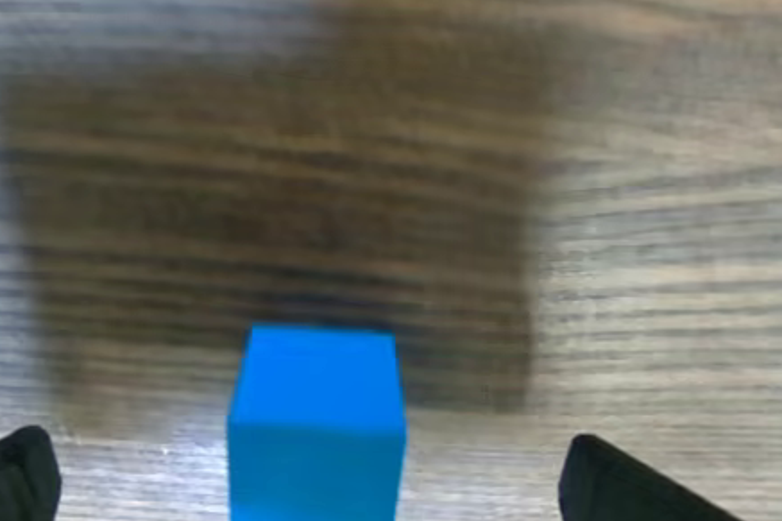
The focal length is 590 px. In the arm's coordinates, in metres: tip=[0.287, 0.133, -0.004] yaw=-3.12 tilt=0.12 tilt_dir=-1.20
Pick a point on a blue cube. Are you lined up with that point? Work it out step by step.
Blue cube: pixel (317, 435)
Where the gripper would land: (308, 465)
Error right in the image: about 0.001 m
Error up in the image: about 0.015 m
Image right, in the arm's axes = (cos(yaw), sin(yaw)) = (cos(-3.12), sin(-3.12)) = (-1.000, -0.022)
Image up, in the arm's axes = (-sin(yaw), cos(yaw)) = (0.022, -1.000)
Move = error right * image right + error up * image up = 0.001 * (-1.000, -0.022) + 0.015 * (0.022, -1.000) = (-0.001, -0.015) m
Goal = tip + move = (0.287, 0.133) + (-0.001, -0.015) = (0.286, 0.118) m
Distance to move = sqrt((-0.001)^2 + (-0.015)^2) = 0.015 m
Lined up (within 0.02 m)? 0.015 < 0.02, so yes
